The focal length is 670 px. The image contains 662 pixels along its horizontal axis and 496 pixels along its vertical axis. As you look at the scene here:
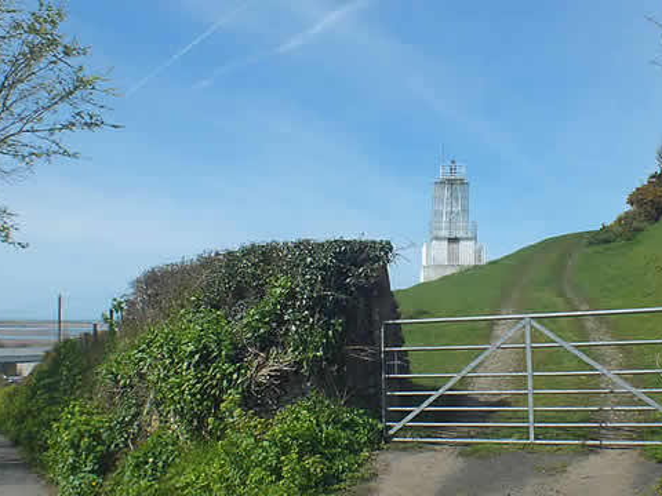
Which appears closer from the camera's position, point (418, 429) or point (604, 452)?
point (604, 452)

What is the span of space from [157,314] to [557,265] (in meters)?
33.6

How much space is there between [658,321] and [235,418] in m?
18.2

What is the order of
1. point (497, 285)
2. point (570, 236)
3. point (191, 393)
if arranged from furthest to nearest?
point (570, 236) → point (497, 285) → point (191, 393)

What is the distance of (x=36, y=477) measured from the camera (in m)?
12.4

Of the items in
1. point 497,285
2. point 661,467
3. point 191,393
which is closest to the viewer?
point 661,467

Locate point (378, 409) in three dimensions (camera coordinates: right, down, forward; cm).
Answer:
(66, 224, 922)

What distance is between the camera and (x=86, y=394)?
1259cm

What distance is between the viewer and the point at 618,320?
2313 cm

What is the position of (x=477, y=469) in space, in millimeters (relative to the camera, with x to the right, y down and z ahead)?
(1592, 2402, 7265)

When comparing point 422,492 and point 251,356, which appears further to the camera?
point 251,356

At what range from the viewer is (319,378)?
8460 millimetres

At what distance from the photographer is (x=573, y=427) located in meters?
9.57

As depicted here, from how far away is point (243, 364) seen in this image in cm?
843

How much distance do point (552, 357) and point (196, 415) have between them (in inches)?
502

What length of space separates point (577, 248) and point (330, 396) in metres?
40.1

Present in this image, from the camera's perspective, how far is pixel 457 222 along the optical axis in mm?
68567

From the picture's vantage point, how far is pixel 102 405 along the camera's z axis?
11.1 meters

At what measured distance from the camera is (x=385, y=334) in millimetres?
9837

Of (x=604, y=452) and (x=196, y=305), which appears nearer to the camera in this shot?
(x=604, y=452)

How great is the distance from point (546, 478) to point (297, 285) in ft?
12.2

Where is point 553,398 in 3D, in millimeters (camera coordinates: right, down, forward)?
(4280, 2904, 12903)

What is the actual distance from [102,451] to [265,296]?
3.63m
